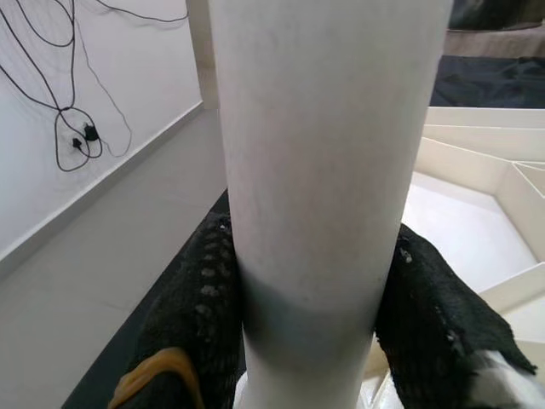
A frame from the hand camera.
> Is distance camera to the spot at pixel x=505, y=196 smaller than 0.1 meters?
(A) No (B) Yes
(A)
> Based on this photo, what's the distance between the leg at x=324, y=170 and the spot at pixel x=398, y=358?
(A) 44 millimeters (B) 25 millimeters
(A)
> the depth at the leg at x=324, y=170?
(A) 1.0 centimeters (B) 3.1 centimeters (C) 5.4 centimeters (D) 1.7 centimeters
(C)
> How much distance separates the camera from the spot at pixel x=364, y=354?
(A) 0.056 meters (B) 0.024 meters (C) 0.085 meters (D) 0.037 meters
(C)
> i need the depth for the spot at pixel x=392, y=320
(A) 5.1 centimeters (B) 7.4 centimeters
(B)
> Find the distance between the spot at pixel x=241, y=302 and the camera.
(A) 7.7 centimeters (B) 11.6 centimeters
(A)
